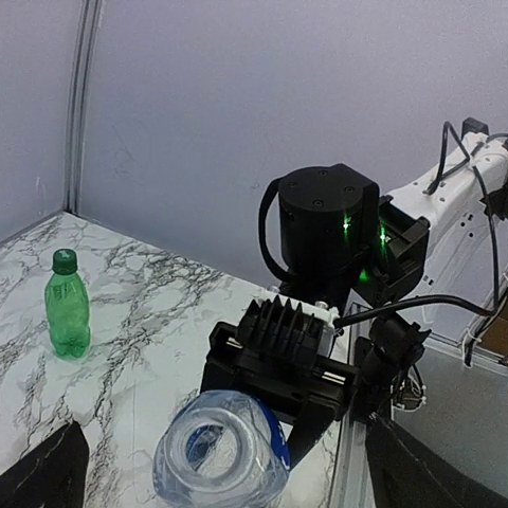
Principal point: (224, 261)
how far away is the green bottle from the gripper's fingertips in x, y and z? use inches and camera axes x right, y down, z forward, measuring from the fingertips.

(-7.8, -0.2, 12.5)

